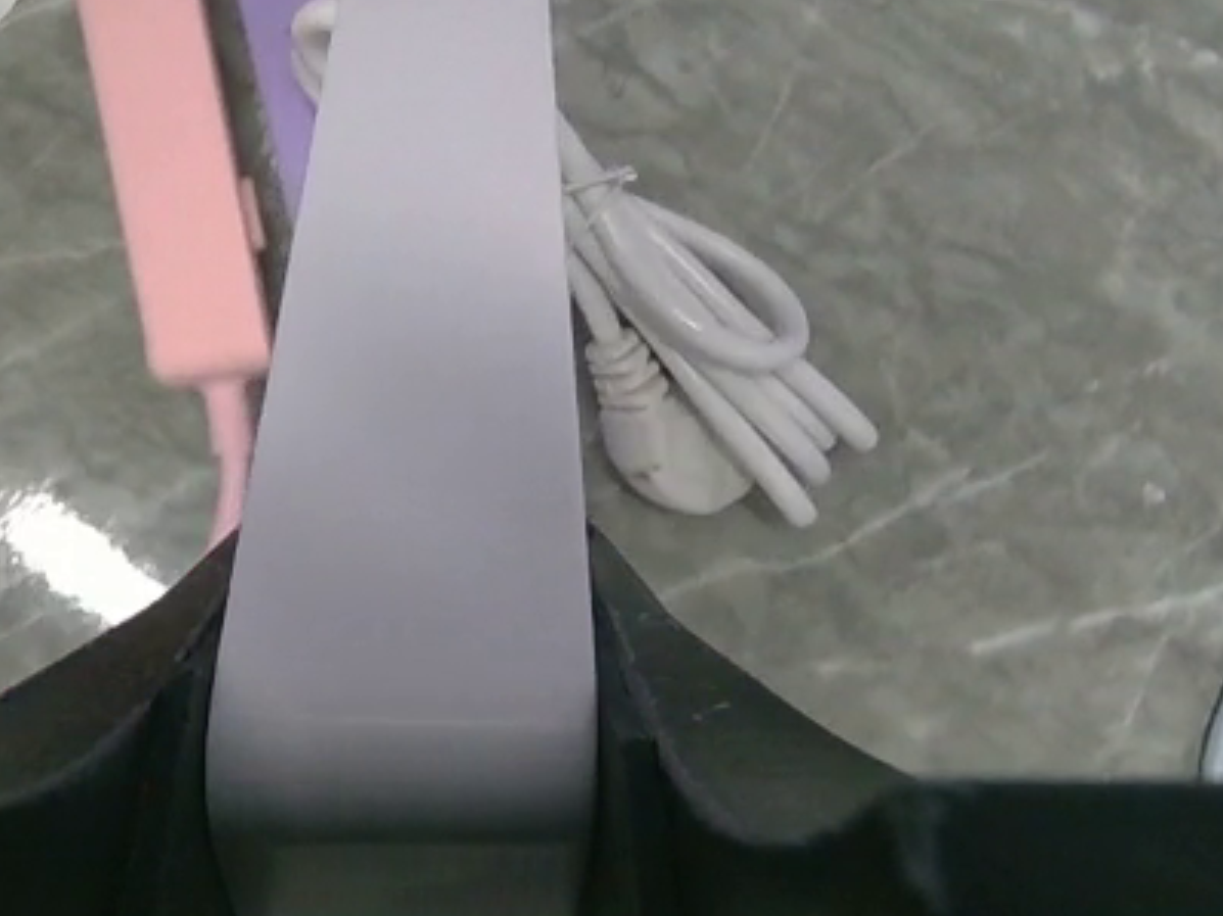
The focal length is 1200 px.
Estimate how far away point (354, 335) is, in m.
0.126
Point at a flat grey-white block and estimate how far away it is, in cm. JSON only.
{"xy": [421, 332], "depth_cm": 12.7}
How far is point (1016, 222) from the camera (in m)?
0.328
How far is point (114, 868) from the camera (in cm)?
7.1
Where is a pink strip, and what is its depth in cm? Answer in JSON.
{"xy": [136, 56], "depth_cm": 26.6}
